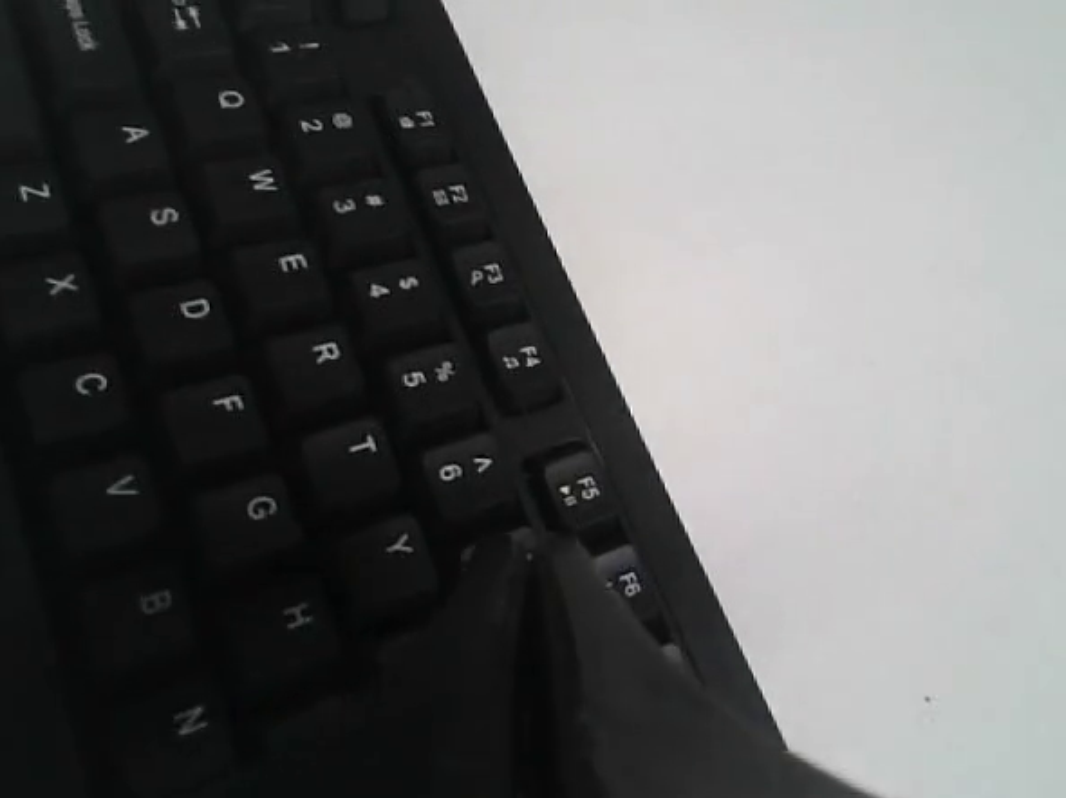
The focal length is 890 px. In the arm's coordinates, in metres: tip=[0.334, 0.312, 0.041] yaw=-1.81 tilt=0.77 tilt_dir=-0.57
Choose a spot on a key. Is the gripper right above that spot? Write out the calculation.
Key: pixel (107, 510)
Spot straight below the gripper: (465, 664)
Offset right in the picture ≈ -0.058 m
Offset up in the picture ≈ 0.021 m
Picture right, in the arm's axes = (cos(yaw), sin(yaw)) = (cos(-1.81), sin(-1.81)) = (-0.237, -0.972)
Picture up, in the arm's axes = (-sin(yaw), cos(yaw)) = (0.972, -0.237)
Move = offset right · picture right + offset up · picture up = -0.058 · (-0.237, -0.972) + 0.021 · (0.972, -0.237) = (0.034, 0.051) m
New position = tip + move = (0.334, 0.312) + (0.034, 0.051) = (0.368, 0.363) m
Distance to move = √(0.034² + 0.051²) = 0.061 m
Lined up (within 0.02 m)? 0.061 ≥ 0.02, so no
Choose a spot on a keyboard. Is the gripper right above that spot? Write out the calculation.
Keyboard: pixel (271, 352)
Spot straight below the gripper: (465, 664)
Offset right in the picture ≈ -0.036 m
Offset up in the picture ≈ 0.051 m
Picture right, in the arm's axes = (cos(yaw), sin(yaw)) = (cos(-1.81), sin(-1.81)) = (-0.237, -0.972)
Picture up, in the arm's axes = (-sin(yaw), cos(yaw)) = (0.972, -0.237)
Move = offset right · picture right + offset up · picture up = -0.036 · (-0.237, -0.972) + 0.051 · (0.972, -0.237) = (0.058, 0.023) m
New position = tip + move = (0.334, 0.312) + (0.058, 0.023) = (0.392, 0.335) m
Distance to move = √(0.058² + 0.023²) = 0.062 m
Lined up (within 0.02 m)? 0.062 ≥ 0.02, so no
